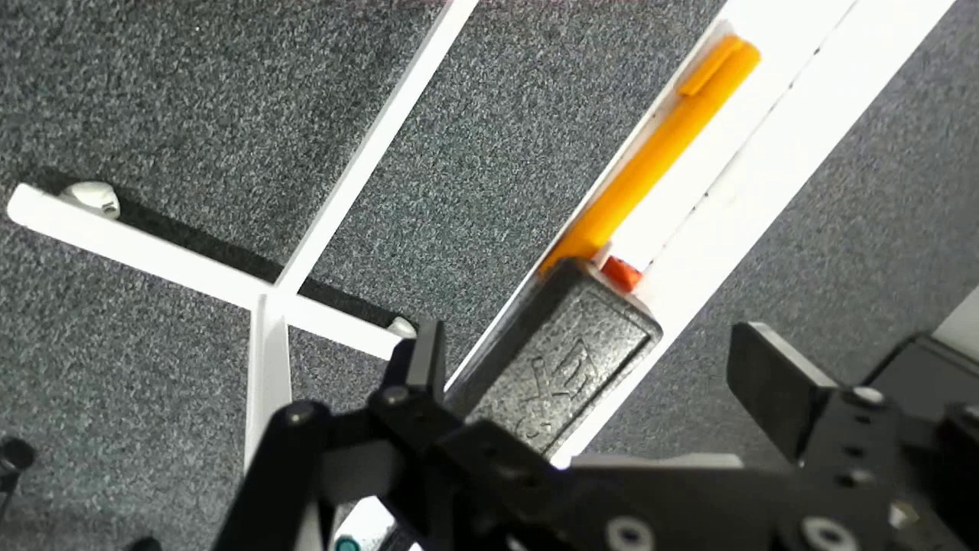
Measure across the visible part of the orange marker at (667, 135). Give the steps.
True span ≈ 12.2 cm
Opposite edges: (565, 256), (748, 42)
Span in pixels = √((748 - 565)² + (256 - 42)²) = 282 px
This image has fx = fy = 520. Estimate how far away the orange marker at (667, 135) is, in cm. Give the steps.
Distance from the camera = focal length · true span / span in pixels = 520 · 12.2 / 282 = 22.5 cm
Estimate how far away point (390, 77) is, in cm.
92.9
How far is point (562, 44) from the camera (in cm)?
101.3
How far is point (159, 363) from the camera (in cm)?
101.7
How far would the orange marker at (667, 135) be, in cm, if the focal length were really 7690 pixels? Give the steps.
Distance from the camera = focal length · true span / span in pixels = 7690 · 12.2 / 282 = 332.7 cm
